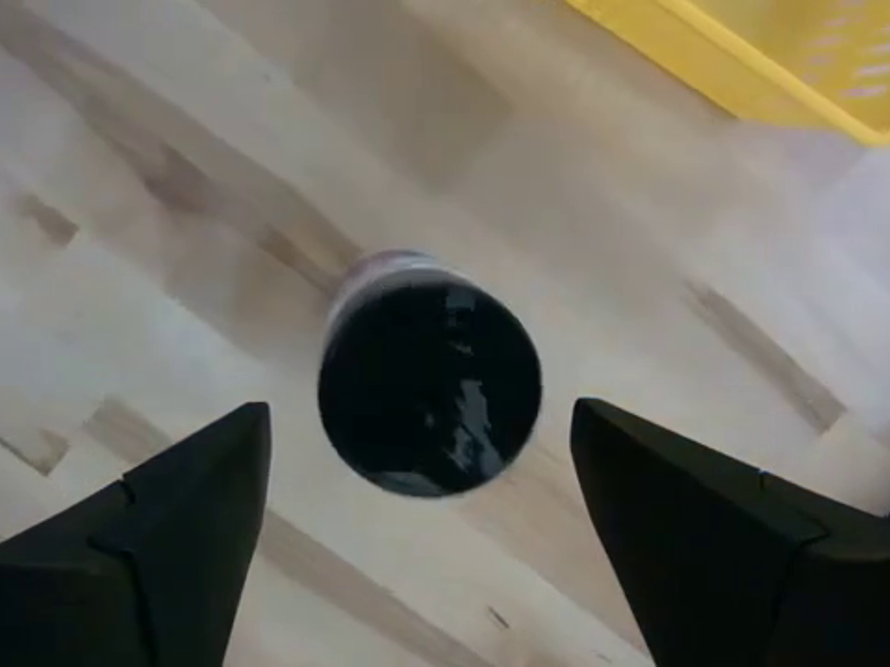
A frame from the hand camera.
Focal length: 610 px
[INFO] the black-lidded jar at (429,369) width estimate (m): 0.045
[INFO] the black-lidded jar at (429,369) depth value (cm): 11.4
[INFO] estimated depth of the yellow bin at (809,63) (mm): 204
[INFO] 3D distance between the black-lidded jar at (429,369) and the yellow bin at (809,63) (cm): 19.1
